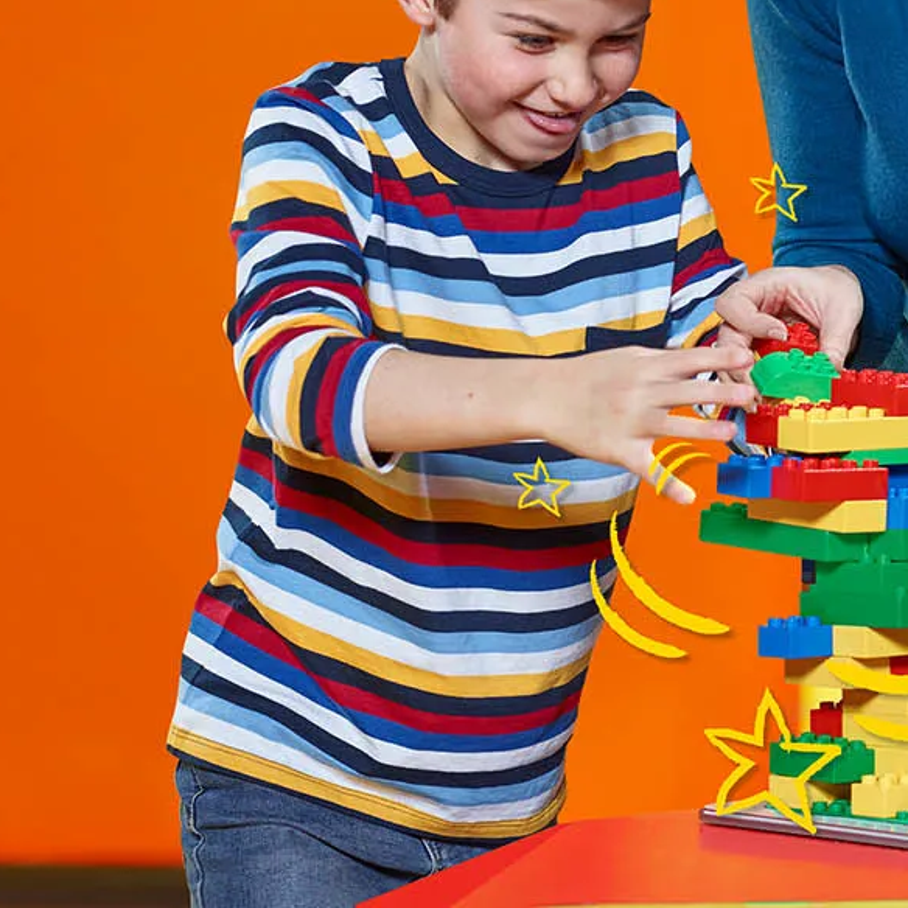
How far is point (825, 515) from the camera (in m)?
2.28
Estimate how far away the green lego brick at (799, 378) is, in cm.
230.9
